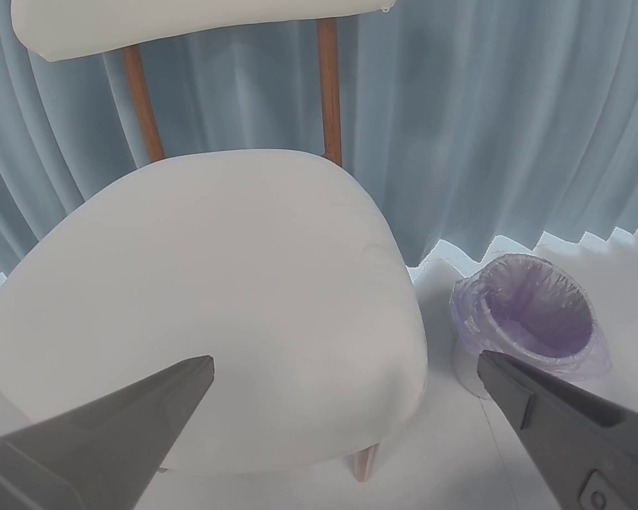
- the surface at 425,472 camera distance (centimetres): 48.8
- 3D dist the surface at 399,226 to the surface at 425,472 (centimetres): 56.3
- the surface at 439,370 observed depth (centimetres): 58.9
